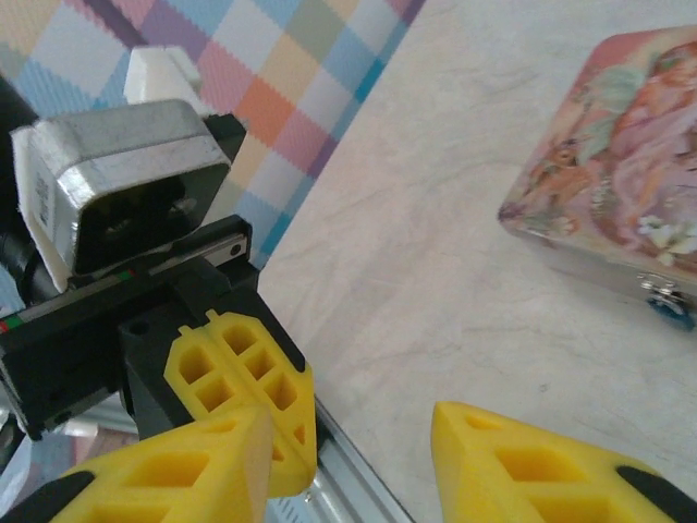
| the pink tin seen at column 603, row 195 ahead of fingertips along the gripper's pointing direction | 21.5 cm |
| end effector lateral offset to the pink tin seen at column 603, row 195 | right 17.6 cm |
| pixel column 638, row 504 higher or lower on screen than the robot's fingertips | lower |
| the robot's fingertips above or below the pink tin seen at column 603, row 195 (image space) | below |
